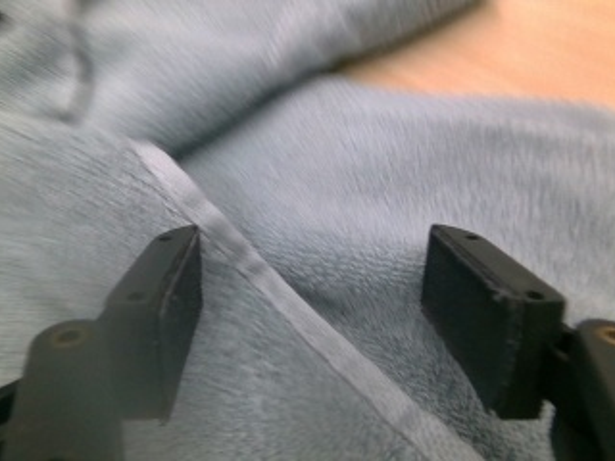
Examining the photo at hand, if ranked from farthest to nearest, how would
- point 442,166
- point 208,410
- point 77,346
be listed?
point 442,166, point 208,410, point 77,346

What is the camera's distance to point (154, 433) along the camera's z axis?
0.305 feet

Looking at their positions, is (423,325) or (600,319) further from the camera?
(423,325)

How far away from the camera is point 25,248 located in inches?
4.57

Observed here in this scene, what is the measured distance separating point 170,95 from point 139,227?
5.6 centimetres

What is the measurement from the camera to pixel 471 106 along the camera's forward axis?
14.1 cm

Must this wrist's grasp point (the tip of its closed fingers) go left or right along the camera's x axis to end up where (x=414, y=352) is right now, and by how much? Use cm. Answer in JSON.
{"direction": "right", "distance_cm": 2.4}

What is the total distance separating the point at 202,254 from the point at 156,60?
3.37 inches

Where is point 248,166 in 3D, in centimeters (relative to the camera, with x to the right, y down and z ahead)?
(-2.1, -2.3, 14.6)

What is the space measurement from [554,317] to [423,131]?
8.3 cm

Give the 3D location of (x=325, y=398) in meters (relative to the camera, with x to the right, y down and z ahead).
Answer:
(0.004, 0.037, 0.092)

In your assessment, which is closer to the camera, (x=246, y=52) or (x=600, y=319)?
(x=600, y=319)

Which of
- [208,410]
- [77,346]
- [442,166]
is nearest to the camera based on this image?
[77,346]

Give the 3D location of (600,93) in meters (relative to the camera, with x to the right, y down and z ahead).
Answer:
(0.106, -0.050, 0.159)

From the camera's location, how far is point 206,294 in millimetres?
111

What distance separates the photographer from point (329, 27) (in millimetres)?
160

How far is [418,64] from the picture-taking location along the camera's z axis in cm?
17.5

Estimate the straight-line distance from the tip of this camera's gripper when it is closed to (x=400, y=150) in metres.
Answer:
0.050

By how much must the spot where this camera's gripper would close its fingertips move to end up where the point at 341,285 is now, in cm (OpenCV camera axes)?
(0.8, 0.8, -0.4)

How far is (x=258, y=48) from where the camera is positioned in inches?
6.10

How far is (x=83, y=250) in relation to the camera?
11.5cm

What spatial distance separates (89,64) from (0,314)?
10.4cm

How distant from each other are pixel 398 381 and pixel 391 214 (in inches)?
1.82

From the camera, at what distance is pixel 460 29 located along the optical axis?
0.596 ft

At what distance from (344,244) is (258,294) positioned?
26mm

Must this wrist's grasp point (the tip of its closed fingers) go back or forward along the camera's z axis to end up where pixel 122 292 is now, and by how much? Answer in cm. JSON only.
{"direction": "back", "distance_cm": 4.2}

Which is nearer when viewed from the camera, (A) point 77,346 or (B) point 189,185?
(A) point 77,346
